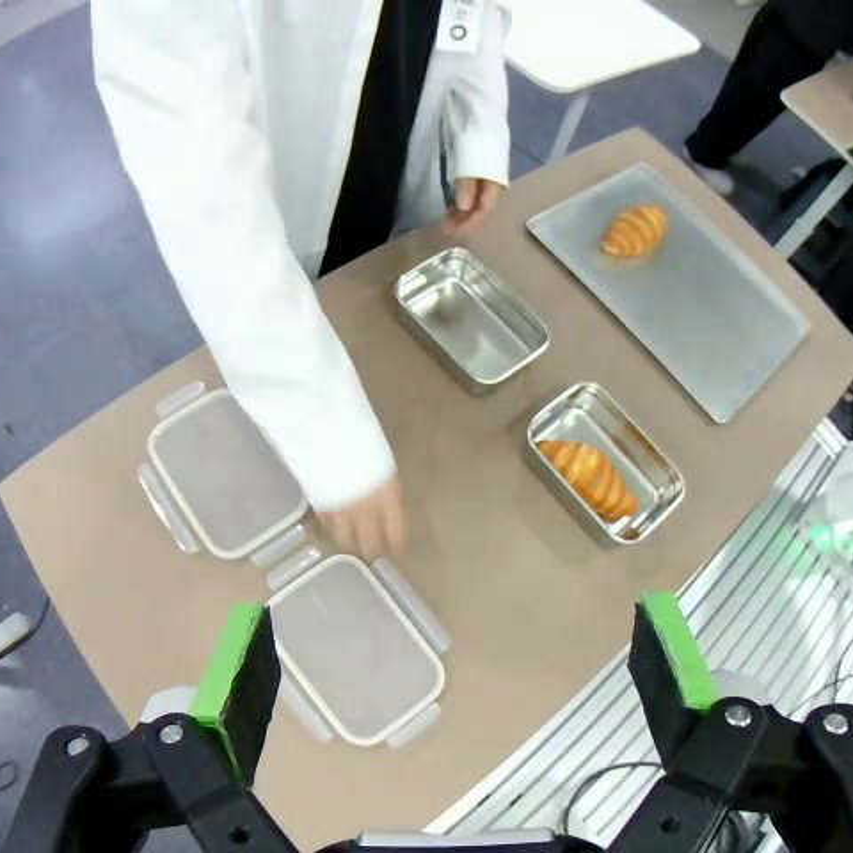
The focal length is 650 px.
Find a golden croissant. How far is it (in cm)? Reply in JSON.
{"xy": [590, 471], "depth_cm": 72.9}
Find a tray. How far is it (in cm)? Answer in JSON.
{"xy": [697, 302], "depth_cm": 92.8}
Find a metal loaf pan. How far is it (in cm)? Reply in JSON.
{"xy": [587, 416], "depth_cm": 79.8}
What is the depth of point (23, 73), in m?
2.07
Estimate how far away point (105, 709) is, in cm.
127.7
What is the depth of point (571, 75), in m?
1.13
